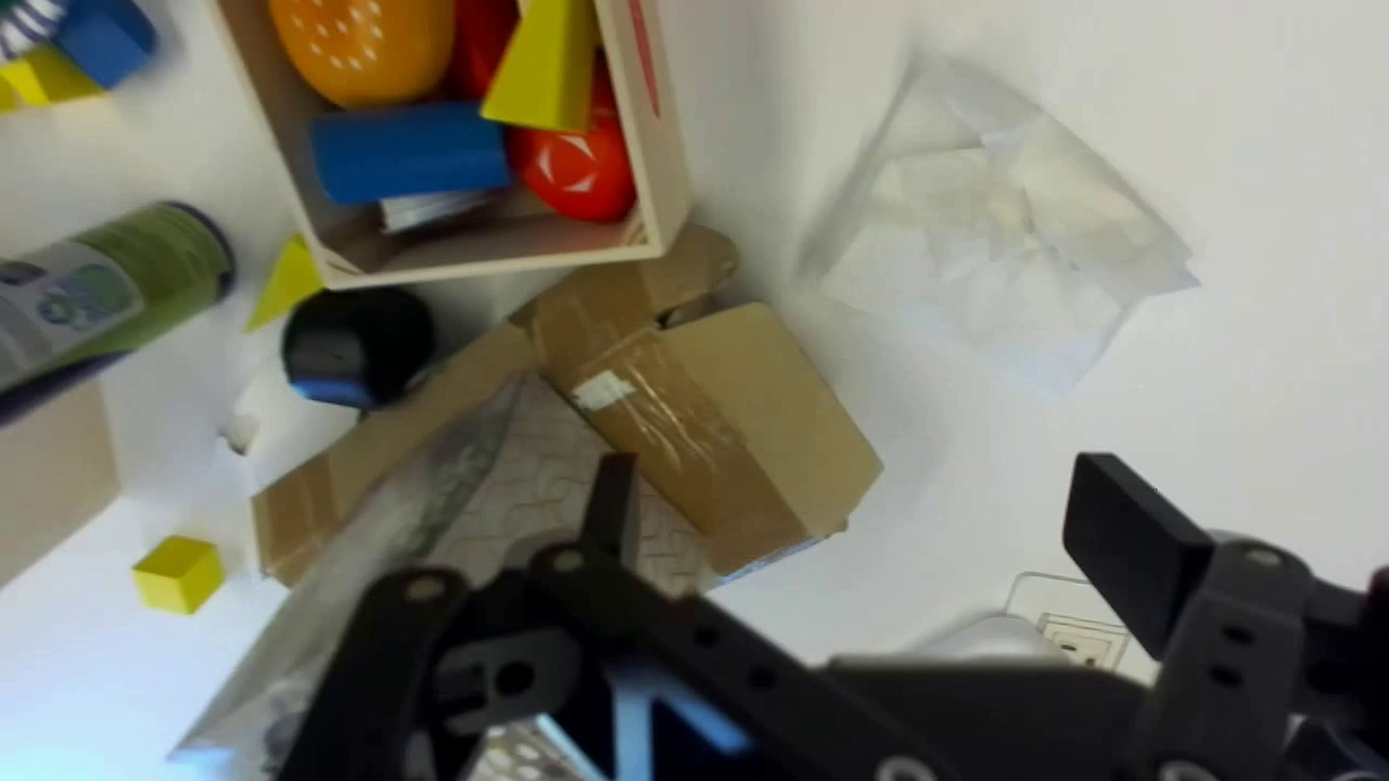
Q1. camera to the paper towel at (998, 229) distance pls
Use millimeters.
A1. 303 mm

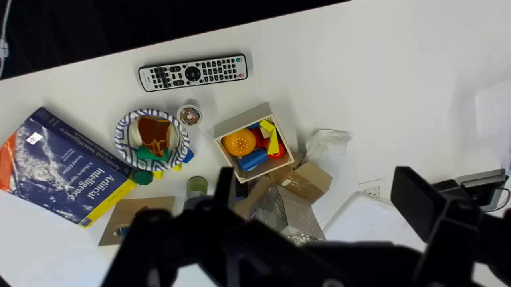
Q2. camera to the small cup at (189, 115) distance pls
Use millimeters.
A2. 584 mm

